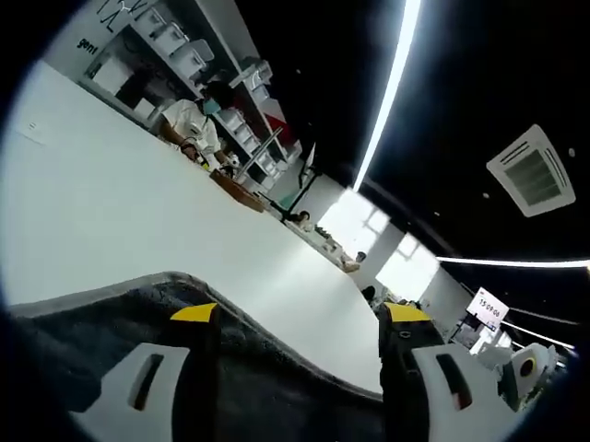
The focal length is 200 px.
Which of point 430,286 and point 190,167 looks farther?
point 430,286

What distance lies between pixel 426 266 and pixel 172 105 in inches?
255.90

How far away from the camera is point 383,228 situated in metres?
5.186

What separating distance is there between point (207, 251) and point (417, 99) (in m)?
2.603

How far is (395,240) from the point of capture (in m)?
5.099

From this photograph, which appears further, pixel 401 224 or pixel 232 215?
pixel 401 224

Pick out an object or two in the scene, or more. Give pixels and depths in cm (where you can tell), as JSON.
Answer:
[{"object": "ceiling light strip", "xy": [387, 92], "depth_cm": 163.6}, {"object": "vent", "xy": [536, 170]}, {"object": "white table", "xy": [138, 203], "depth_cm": 18.0}]

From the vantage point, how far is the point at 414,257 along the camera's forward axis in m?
4.936

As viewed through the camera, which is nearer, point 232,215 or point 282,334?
point 282,334

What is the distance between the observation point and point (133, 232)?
134 mm

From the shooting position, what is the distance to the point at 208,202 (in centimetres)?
46.4

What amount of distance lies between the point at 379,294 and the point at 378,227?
1.884 m

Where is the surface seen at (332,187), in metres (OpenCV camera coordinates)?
(0.954, -0.938, 5.417)

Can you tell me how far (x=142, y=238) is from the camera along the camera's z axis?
0.142 metres

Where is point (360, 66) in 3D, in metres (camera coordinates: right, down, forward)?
(0.773, -1.908, 1.761)

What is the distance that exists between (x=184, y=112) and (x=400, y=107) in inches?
97.22

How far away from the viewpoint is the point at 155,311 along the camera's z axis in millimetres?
87

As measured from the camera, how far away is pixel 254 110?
261.6 centimetres
